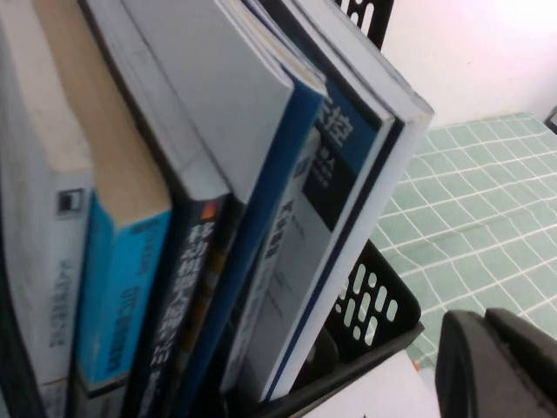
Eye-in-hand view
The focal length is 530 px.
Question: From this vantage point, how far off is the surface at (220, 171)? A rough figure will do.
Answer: The surface at (220, 171) sits about 0.21 m away.

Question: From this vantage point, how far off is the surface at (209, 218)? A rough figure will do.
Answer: The surface at (209, 218) sits about 0.20 m away.

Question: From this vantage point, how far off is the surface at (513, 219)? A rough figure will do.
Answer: The surface at (513, 219) sits about 0.73 m away.

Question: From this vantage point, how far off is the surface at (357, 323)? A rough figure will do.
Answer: The surface at (357, 323) sits about 0.46 m away.

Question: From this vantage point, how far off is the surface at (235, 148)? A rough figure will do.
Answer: The surface at (235, 148) sits about 0.20 m away.

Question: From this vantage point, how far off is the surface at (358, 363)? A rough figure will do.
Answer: The surface at (358, 363) sits about 0.36 m away.

